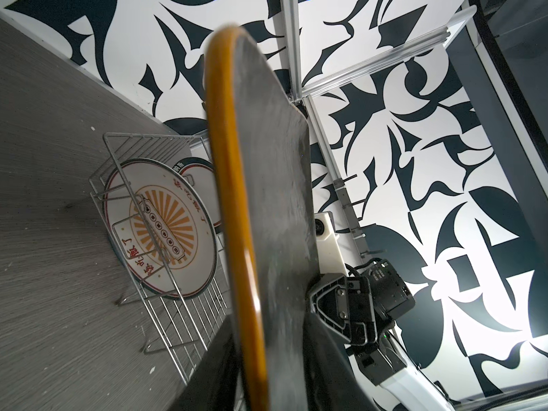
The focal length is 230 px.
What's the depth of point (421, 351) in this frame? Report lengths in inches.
28.4
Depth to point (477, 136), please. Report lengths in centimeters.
73.3
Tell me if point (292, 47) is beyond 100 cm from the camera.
No
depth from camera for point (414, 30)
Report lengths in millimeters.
700
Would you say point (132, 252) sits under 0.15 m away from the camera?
No
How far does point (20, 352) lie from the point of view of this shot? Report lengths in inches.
8.8
